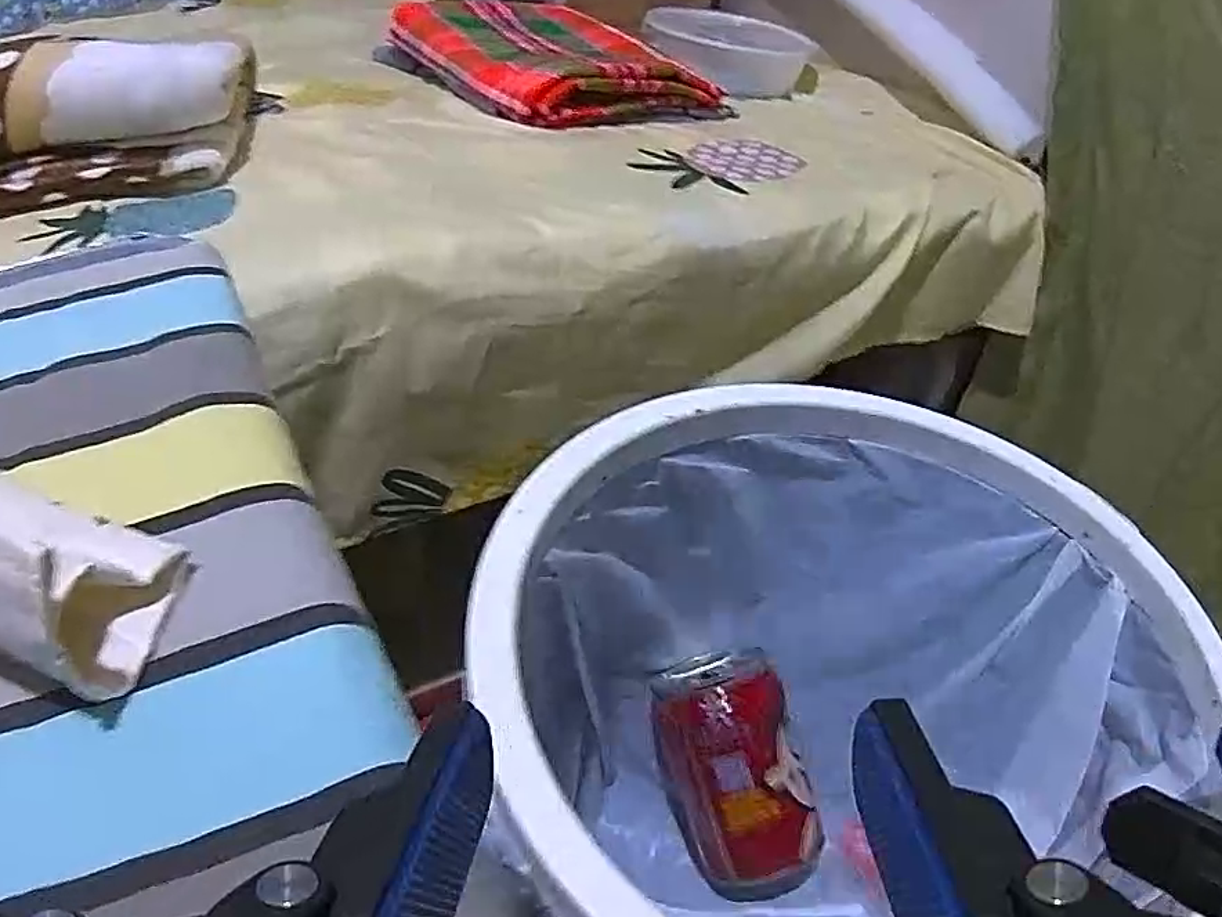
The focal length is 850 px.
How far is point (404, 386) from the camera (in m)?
0.52
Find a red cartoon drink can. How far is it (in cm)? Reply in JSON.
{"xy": [738, 772], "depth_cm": 30.0}
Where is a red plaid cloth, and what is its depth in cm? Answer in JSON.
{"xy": [549, 58], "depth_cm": 77.1}
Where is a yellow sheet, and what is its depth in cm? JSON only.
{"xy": [549, 248], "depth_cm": 55.7}
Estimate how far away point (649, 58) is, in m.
0.85
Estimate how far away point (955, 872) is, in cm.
7.7
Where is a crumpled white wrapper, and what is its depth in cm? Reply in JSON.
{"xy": [25, 571], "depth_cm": 13.7}
